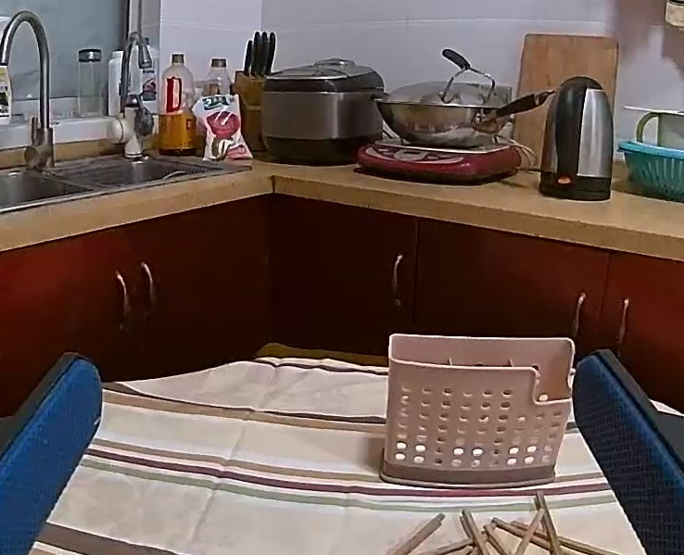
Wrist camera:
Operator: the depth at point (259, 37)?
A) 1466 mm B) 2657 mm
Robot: A) 1466 mm
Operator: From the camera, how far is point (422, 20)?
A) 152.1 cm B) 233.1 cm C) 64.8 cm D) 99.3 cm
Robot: A) 152.1 cm
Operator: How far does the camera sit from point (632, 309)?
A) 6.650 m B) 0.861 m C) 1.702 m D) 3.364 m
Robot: B) 0.861 m
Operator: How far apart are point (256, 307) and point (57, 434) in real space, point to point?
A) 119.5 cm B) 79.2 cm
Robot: A) 119.5 cm
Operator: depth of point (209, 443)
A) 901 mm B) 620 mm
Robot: B) 620 mm
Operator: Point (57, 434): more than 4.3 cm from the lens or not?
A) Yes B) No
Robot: A) Yes
